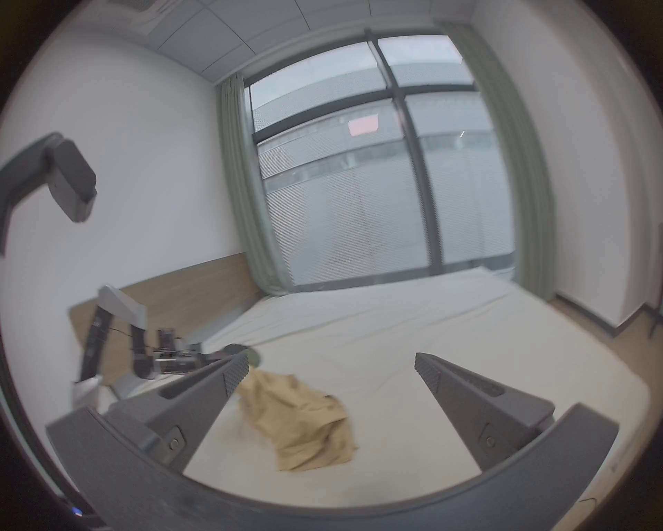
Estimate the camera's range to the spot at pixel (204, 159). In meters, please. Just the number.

1.25

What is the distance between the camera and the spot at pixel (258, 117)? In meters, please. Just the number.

1.46

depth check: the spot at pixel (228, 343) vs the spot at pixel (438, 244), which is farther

spot at pixel (438, 244)

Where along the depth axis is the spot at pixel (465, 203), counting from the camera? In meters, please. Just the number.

1.15

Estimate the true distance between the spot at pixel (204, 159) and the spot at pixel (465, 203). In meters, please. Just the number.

2.23

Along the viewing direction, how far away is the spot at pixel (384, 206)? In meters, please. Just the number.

1.39

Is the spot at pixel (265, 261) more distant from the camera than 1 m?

Yes

